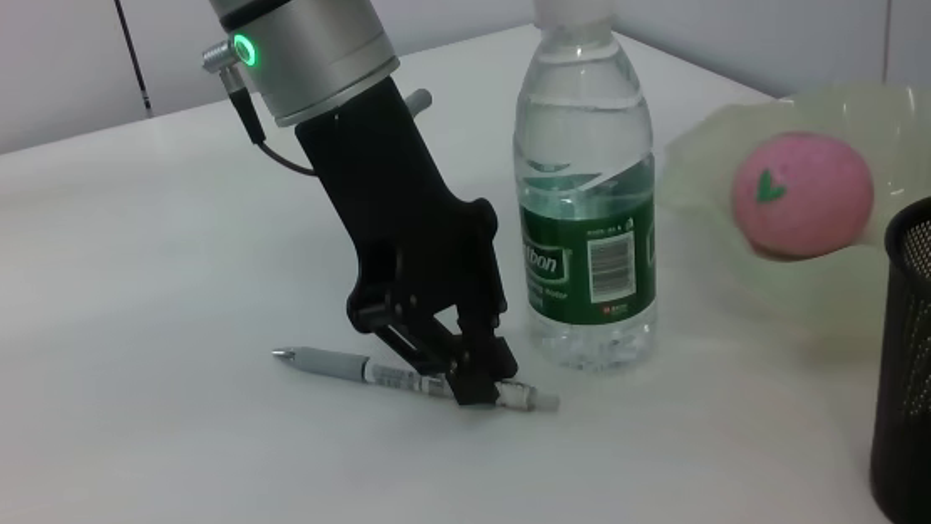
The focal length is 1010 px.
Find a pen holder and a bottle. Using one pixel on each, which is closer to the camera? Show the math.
Pen holder: pixel (903, 417), depth: about 34.6 cm
Bottle: pixel (583, 133), depth: about 41.5 cm
Compare the depths: 34.6 < 41.5
Closer to the camera: pen holder
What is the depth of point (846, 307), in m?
0.45
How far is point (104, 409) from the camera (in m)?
0.50
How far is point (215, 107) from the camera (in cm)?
88.2
